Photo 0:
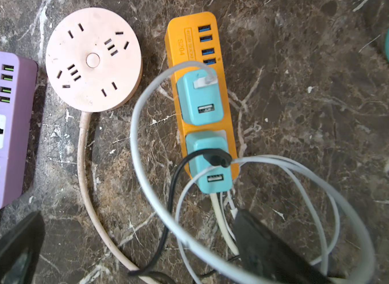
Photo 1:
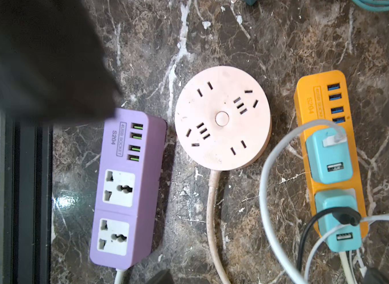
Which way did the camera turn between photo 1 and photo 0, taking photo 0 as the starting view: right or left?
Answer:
left
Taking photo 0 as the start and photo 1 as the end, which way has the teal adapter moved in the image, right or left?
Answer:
right
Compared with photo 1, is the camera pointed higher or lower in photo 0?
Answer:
lower
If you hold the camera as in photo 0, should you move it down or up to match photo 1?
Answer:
up
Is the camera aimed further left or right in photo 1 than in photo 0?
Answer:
left
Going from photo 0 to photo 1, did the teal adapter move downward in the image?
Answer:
yes
